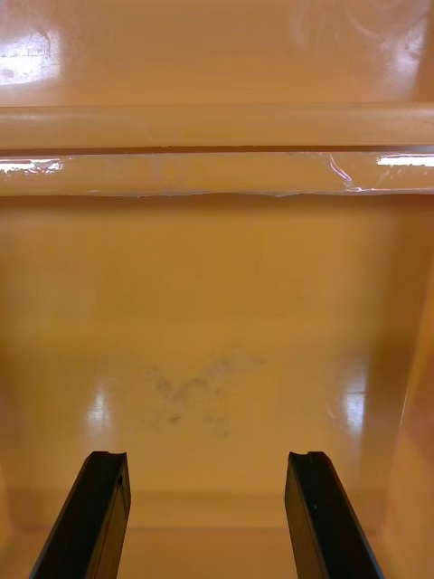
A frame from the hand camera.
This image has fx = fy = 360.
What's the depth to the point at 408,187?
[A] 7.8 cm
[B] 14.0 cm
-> B
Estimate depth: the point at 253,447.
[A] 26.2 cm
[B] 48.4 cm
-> A
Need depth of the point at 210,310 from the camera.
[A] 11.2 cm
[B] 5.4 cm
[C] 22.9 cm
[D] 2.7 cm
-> C
